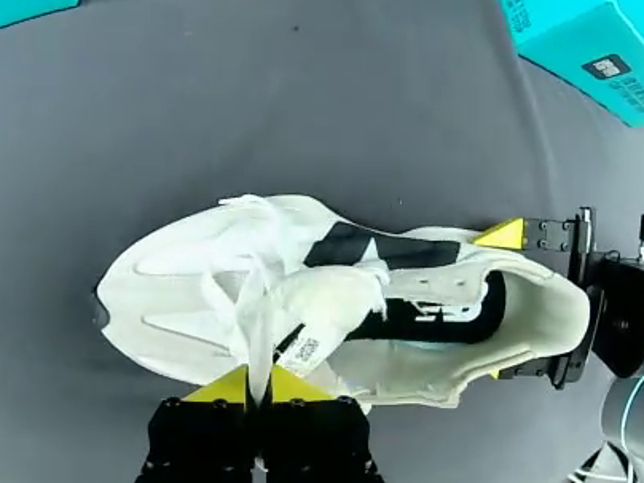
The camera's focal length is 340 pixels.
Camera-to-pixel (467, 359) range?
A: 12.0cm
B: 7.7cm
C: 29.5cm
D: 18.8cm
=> D
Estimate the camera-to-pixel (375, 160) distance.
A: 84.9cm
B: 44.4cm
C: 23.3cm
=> C
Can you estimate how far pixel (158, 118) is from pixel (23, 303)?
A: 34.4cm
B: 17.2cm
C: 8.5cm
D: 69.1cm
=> B
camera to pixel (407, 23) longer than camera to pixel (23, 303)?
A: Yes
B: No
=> A
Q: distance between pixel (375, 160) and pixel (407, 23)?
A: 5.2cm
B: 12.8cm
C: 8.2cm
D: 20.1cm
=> B
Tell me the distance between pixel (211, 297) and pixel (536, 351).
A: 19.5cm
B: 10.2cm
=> A
